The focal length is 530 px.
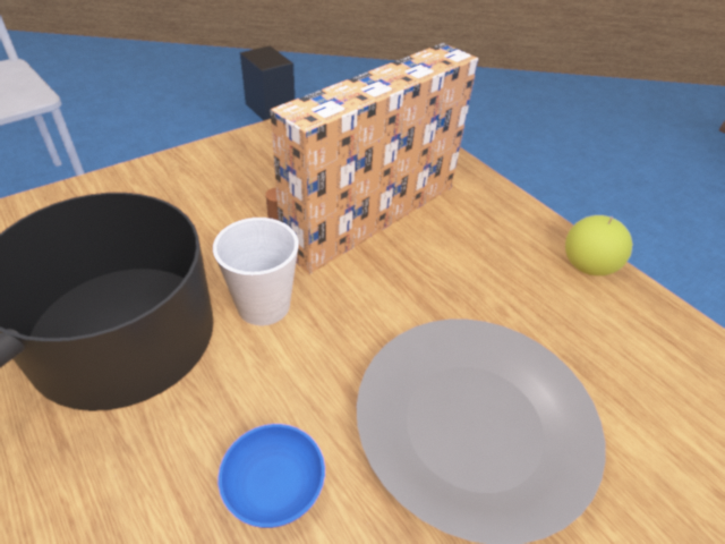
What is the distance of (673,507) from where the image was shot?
1.578 feet

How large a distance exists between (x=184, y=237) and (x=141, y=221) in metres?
0.06

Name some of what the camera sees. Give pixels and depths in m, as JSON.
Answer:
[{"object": "plate", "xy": [480, 432], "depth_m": 0.519}, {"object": "bowl", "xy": [271, 475], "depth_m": 0.479}, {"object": "cup", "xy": [258, 255], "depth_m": 0.612}, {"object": "box", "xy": [369, 150], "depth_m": 0.609}]

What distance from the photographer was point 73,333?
576 mm

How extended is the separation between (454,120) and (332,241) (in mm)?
232

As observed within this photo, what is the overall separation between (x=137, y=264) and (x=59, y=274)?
8.3cm

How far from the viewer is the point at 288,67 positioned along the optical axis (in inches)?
99.01

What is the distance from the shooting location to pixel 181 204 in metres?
0.74

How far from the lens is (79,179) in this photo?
77.3 centimetres

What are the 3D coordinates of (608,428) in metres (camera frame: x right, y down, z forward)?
(0.246, 0.156, 0.533)

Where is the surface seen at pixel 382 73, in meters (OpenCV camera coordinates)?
(0.023, -0.231, 0.620)

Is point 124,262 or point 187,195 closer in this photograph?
point 124,262

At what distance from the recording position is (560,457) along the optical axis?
1.638 feet

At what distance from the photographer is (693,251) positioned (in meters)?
2.13

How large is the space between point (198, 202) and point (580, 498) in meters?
0.59

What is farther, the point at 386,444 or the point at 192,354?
the point at 192,354

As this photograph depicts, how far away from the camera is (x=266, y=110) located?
8.494ft

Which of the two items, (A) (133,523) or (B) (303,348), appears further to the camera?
(B) (303,348)
